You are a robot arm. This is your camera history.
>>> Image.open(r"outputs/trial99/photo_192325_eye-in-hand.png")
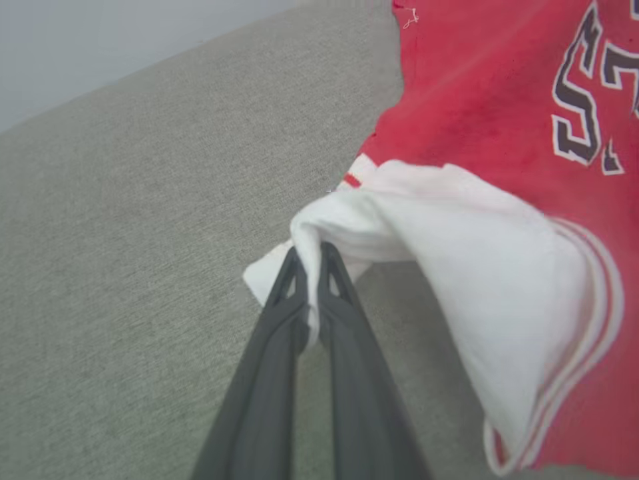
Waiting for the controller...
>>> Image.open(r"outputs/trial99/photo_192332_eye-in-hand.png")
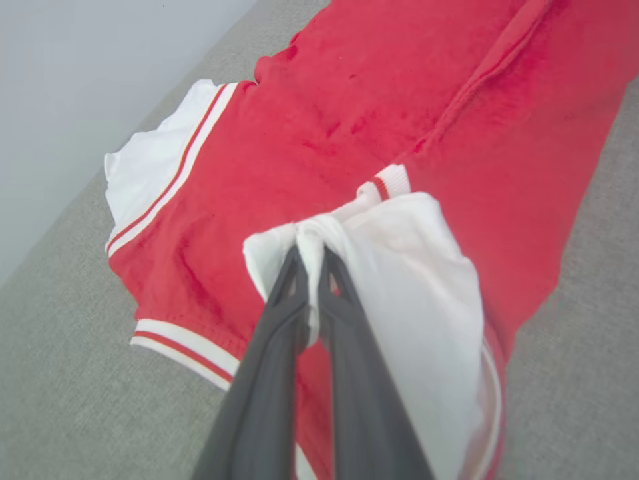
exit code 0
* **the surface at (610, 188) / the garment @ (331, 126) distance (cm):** 16.5
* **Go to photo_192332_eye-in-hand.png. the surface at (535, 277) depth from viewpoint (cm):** 15.4
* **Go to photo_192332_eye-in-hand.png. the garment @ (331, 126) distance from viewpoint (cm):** 22.1
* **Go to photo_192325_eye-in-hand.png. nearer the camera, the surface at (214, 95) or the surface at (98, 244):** surface at (98, 244)
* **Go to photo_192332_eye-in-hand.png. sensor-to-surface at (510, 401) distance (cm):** 13.9
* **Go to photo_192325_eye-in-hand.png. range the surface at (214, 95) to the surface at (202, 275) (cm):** 16.5
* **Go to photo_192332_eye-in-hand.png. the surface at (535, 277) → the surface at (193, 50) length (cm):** 52.9
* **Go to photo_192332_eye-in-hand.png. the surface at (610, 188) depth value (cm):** 16.1
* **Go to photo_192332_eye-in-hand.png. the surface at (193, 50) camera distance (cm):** 47.7
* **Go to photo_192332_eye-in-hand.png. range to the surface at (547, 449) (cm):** 13.0
